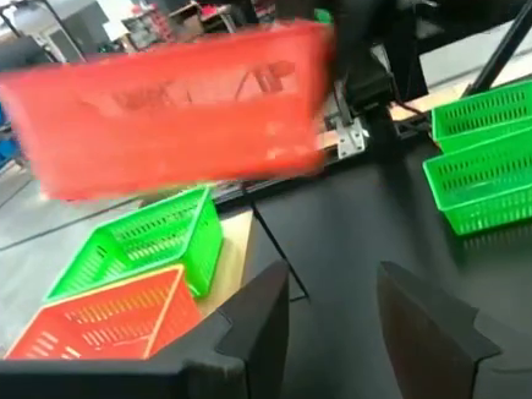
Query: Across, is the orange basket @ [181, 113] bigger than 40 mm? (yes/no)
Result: yes
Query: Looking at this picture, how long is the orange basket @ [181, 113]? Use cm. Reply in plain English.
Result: At full length, the orange basket @ [181, 113] measures close to 12.9 cm.
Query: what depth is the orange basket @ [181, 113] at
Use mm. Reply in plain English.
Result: The depth of the orange basket @ [181, 113] is 165 mm.
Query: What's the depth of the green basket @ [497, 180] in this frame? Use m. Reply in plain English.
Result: Measured from the camera, the green basket @ [497, 180] is 0.540 m away.
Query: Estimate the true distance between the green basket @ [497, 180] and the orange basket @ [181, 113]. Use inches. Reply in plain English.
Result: As the crow flies, the green basket @ [497, 180] to the orange basket @ [181, 113] is 19.5 in.
